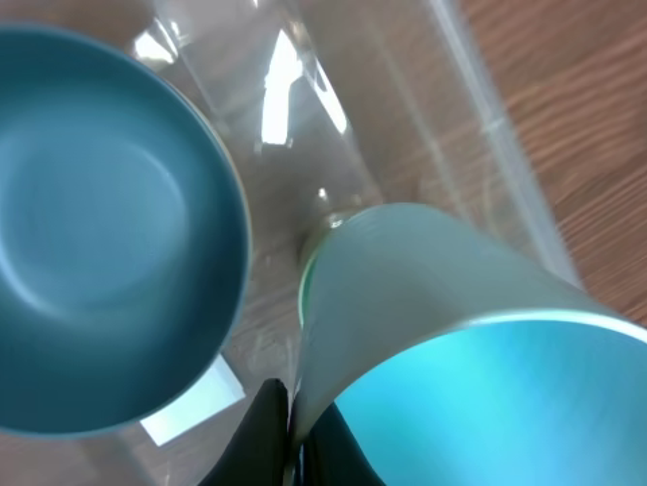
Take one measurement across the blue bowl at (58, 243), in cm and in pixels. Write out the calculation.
Actual size ≈ 16.7 cm
Opposite edges: (57, 30), (57, 434)
Size in the image = 434 - 30 = 404 px
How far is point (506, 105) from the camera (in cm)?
26.9
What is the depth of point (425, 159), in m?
0.273
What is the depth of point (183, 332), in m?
0.224
